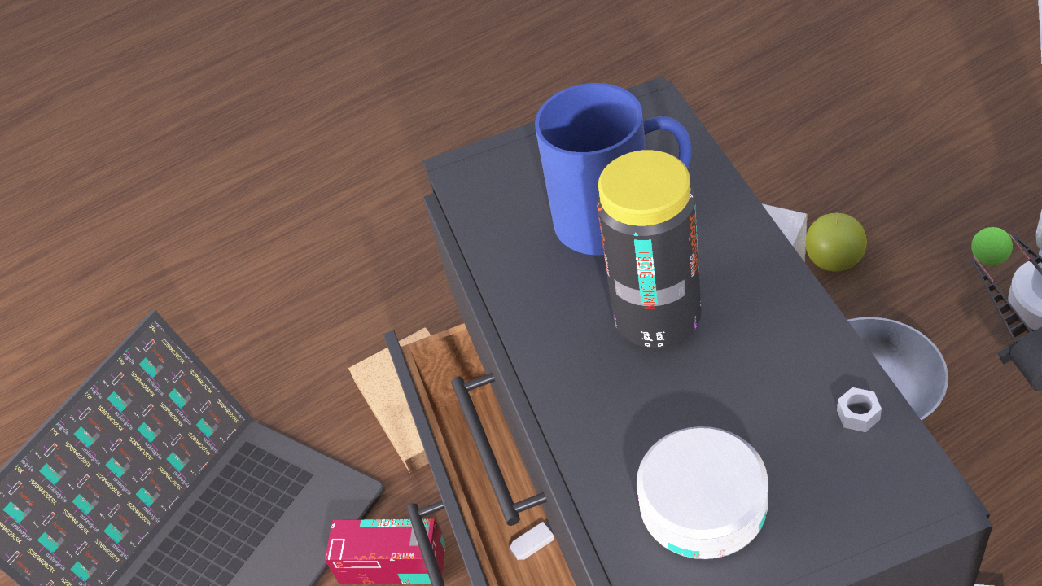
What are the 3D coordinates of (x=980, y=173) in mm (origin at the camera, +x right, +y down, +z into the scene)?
(633, -164, 1597)

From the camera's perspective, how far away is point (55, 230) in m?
1.813

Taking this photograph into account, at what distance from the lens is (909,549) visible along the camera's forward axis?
739mm

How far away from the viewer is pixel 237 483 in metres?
1.432

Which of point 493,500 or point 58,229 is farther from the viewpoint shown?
point 58,229

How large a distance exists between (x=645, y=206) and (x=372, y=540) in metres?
0.673

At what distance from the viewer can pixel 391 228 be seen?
5.587 feet

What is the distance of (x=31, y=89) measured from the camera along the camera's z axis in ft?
6.807

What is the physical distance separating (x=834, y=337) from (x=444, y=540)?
0.642m

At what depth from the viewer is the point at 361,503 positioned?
4.550 feet

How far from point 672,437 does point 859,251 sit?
789mm

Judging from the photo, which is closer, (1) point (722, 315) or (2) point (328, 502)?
(1) point (722, 315)

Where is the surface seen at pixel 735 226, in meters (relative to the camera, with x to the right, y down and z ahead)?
(0.174, -0.054, 0.943)

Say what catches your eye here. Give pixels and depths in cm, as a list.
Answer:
- jar (650, 247): 78.5 cm
- ball (991, 246): 127.6 cm

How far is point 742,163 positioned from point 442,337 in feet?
2.238

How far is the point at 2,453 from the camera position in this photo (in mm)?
1536

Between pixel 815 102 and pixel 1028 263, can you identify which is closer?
pixel 1028 263

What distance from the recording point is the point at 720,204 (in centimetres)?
96.2
